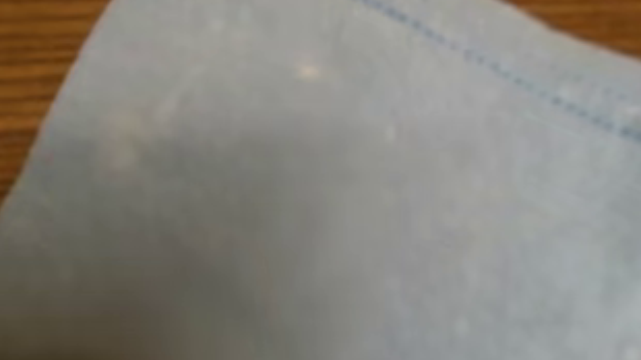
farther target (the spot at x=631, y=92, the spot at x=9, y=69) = the spot at x=631, y=92
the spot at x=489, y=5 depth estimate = 14cm
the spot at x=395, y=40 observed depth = 13cm
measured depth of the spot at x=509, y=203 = 12cm
